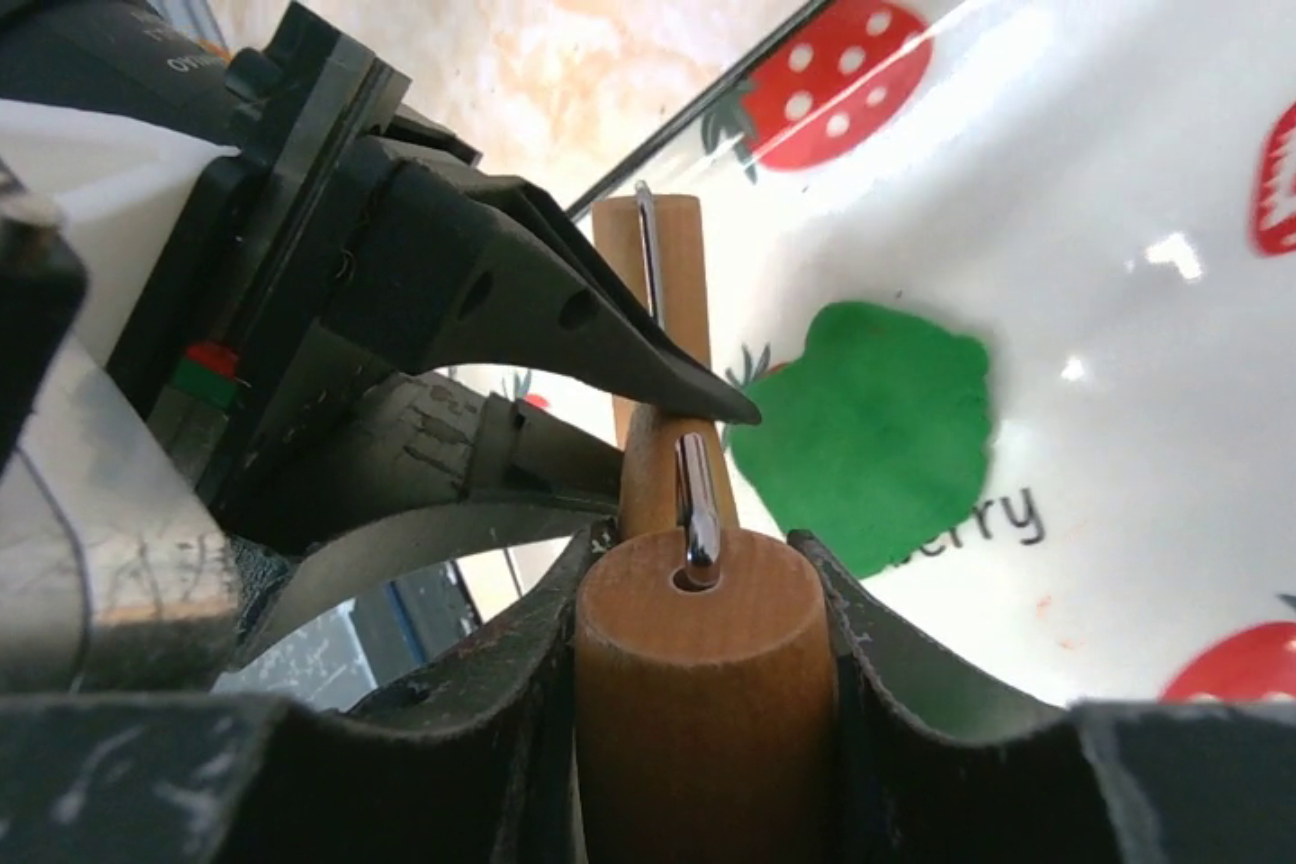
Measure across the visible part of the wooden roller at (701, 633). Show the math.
Actual size ≈ 2.9 cm
Opposite edges: (576, 633), (827, 633)
Size in pixels = 827 - 576 = 251 px
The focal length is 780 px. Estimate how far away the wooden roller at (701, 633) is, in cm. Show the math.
Depth = focal length × actual size / size in pixels = 780 × 2.9 / 251 = 9.0 cm
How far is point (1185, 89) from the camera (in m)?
0.189
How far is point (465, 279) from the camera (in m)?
0.091
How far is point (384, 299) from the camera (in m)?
0.088
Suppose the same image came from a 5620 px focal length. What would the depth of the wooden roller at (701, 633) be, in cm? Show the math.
Depth = focal length × actual size / size in pixels = 5620 × 2.9 / 251 = 64.9 cm
